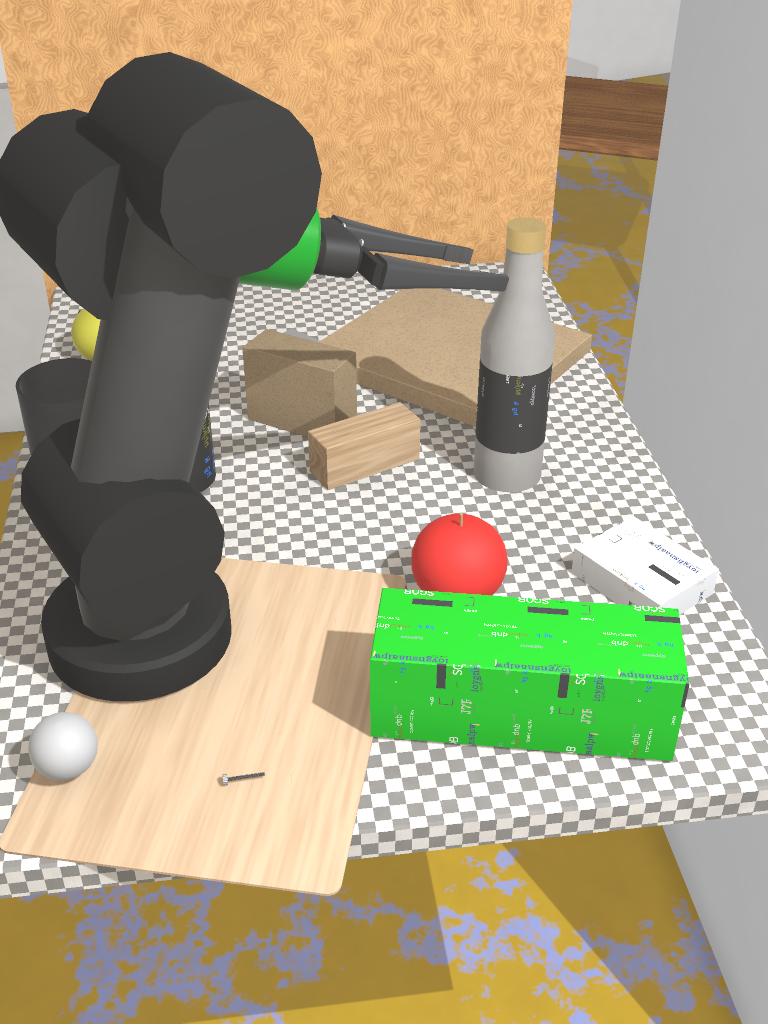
How far back from the lens is the spot at pixel (x=546, y=705) in cm?
Answer: 74.0
Figure out whether the spot at pixel (x=559, y=386) or the spot at pixel (x=169, y=541) is nearer the camera.
Answer: spot at pixel (x=169, y=541)
Camera-to-bottle near (x=515, y=368) range in cm?
Answer: 93.3
Please determine how far apart the box near (x=298, y=382) and the bottle near (x=515, y=368) are. (in cm)
Answer: 21.4
The box near (x=298, y=382) and the spot at pixel (x=320, y=942): which one is nearer to the camera?
Answer: box near (x=298, y=382)
Estimate depth: the spot at pixel (x=599, y=421). (in cm)
Answer: 109.9
How far is the spot at pixel (x=383, y=309) from me, looking through this camera in cm?
Answer: 124.1
